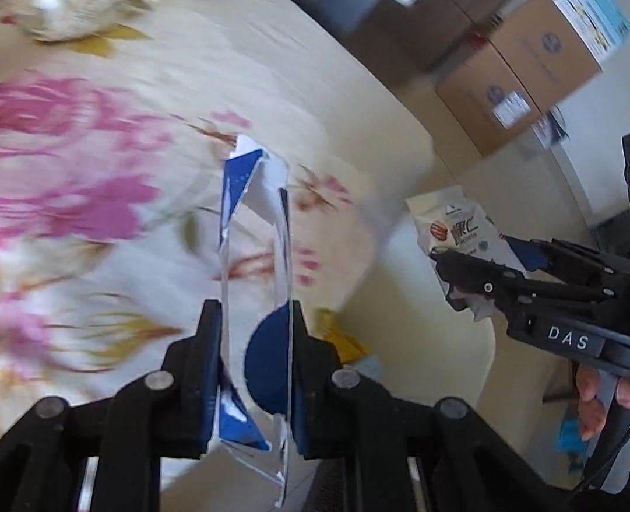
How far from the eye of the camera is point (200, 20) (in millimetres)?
248

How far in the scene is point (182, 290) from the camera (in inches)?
6.74

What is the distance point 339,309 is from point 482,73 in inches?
47.04

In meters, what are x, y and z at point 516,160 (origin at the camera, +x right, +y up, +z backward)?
(0.979, 0.419, -1.473)

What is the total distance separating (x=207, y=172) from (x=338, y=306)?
0.379ft

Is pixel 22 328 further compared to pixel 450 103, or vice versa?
pixel 450 103

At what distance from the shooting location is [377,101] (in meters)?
0.34

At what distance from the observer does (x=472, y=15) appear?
912 mm

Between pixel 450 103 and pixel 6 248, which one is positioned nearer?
pixel 6 248

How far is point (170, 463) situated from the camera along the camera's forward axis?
0.475 feet

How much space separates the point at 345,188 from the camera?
0.861 ft

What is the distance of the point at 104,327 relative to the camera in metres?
0.14

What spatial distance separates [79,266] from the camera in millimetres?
145

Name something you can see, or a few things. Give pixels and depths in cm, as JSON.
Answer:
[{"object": "packet", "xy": [453, 229], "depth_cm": 21.5}, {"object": "flattened blue-and-white carton", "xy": [258, 276], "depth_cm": 19.8}]

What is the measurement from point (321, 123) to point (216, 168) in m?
0.11

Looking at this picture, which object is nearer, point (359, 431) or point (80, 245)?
point (359, 431)

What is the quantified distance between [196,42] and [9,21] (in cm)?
15.7

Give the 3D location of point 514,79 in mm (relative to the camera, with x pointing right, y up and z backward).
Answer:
(714, 567, -981)
